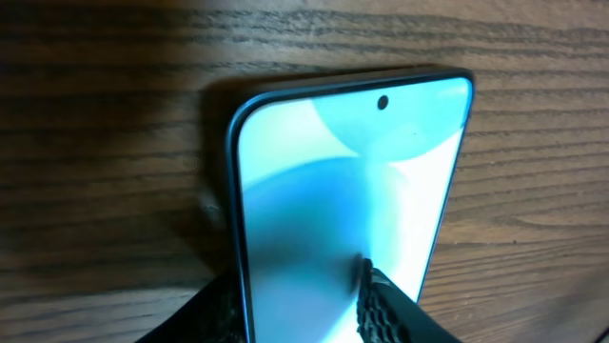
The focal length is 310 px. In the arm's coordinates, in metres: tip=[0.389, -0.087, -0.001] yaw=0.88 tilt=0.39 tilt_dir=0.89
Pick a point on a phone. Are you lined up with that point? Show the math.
Phone: at (343, 142)
Going straight down, the gripper lands at: (302, 281)
Offset right in the picture ≈ 0.011 m
Offset up in the picture ≈ 0.045 m
Picture right, in the arm's axes = (cos(yaw), sin(yaw)) = (cos(0.88), sin(0.88)) = (0.637, 0.771)
Picture up, in the arm's axes = (-sin(yaw), cos(yaw)) = (-0.771, 0.637)
Move = offset right × picture right + offset up × picture up = 0.011 × (0.637, 0.771) + 0.045 × (-0.771, 0.637) = (-0.028, 0.037) m
Goal = tip + move = (0.389, -0.087) + (-0.028, 0.037) = (0.361, -0.050) m
Length of the move = √((-0.028)² + 0.037²) = 0.046 m
Lined up (within 0.02 m)? 0.046 ≥ 0.02, so no
